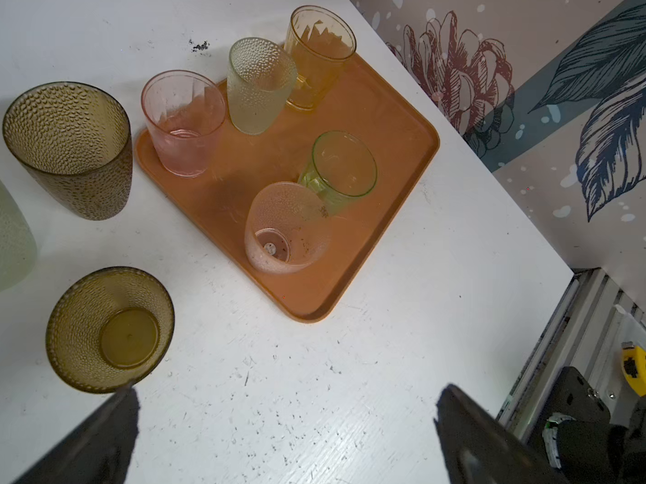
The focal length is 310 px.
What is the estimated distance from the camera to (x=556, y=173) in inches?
21.54

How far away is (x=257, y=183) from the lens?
1.150 ft

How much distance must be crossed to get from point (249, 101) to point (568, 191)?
53.4 cm

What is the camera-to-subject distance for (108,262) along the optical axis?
10.27 inches

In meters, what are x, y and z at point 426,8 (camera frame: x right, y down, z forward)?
(0.180, -0.390, 0.550)

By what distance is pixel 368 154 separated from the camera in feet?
1.08

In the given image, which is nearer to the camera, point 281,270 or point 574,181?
point 281,270

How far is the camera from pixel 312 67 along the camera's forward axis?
0.34m

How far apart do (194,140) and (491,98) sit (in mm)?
523

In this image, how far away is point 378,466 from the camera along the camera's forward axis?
1.014 feet

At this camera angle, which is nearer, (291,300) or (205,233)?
(205,233)

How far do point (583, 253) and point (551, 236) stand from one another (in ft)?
0.16

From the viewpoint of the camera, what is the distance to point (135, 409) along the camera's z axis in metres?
0.09

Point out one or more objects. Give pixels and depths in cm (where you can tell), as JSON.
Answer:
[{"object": "tall brown glass", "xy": [71, 152]}, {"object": "short brown glass", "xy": [109, 329]}, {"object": "clear green glass", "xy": [341, 171]}, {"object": "pink glass", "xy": [183, 123]}, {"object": "yellow glass", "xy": [317, 58]}, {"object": "tray", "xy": [360, 246], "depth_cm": 38.2}]

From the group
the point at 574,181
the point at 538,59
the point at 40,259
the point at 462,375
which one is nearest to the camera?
the point at 40,259

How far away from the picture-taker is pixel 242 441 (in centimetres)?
26.5

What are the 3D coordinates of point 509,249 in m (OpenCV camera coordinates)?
(0.274, 0.009, 0.498)

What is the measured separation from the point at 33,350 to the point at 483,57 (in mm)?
688
